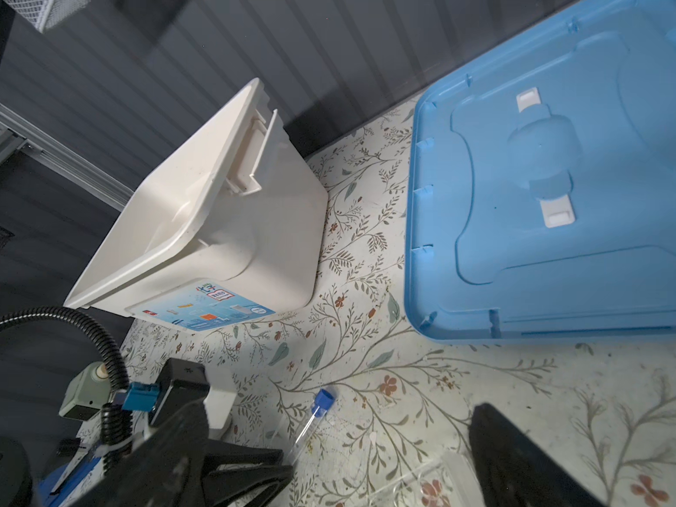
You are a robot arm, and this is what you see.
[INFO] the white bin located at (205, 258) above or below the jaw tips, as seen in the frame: above
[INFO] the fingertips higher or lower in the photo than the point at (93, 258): lower
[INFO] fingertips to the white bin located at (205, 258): 20.8 cm
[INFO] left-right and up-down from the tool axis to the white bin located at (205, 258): 11.6 cm left, 3.4 cm down
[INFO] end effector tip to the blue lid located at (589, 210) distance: 23.6 cm
